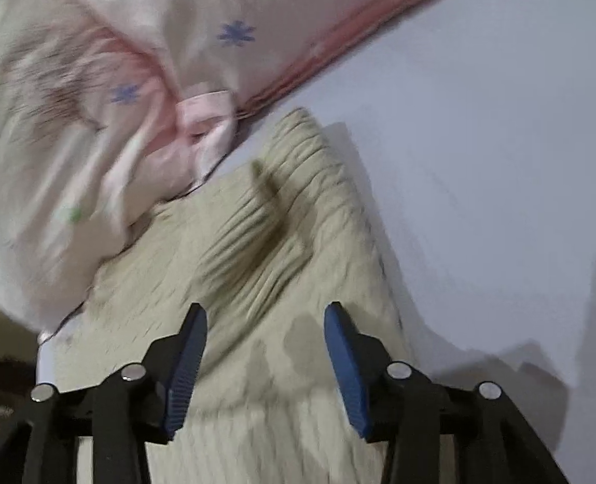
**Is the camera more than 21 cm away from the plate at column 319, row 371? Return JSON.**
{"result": null}

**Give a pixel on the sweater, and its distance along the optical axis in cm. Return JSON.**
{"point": [267, 466], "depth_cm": 13}

